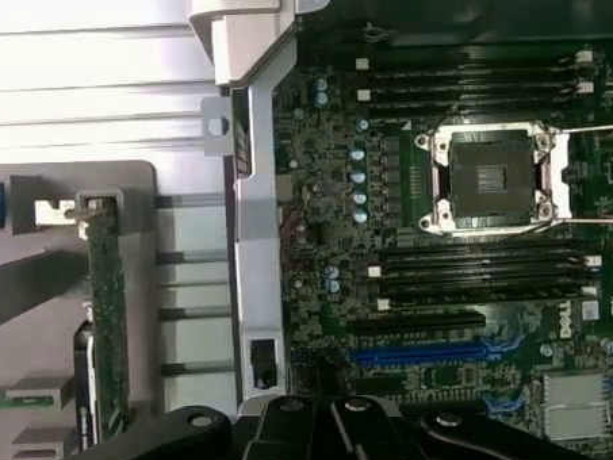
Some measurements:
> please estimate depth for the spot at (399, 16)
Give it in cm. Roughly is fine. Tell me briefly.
I'd say 28 centimeters.
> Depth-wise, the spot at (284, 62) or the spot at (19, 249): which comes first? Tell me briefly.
The spot at (284, 62) is nearer the lens.
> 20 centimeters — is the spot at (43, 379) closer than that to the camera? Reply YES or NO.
NO
